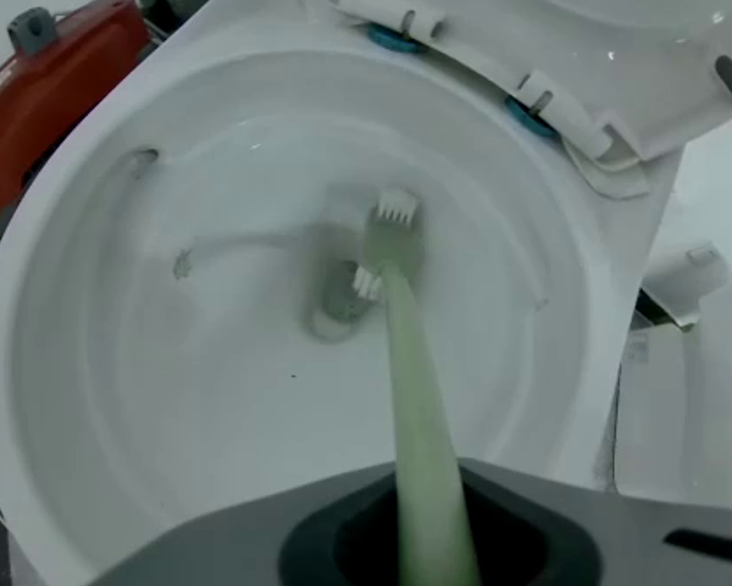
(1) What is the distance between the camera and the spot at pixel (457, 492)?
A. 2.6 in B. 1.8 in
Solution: A.
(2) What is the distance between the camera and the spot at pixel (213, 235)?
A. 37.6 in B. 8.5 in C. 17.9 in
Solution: B.
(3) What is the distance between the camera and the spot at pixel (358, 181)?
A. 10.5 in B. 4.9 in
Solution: A.
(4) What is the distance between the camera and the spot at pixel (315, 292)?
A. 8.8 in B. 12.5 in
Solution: B.
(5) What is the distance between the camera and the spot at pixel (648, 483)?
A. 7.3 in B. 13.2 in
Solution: B.
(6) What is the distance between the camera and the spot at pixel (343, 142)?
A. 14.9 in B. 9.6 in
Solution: B.
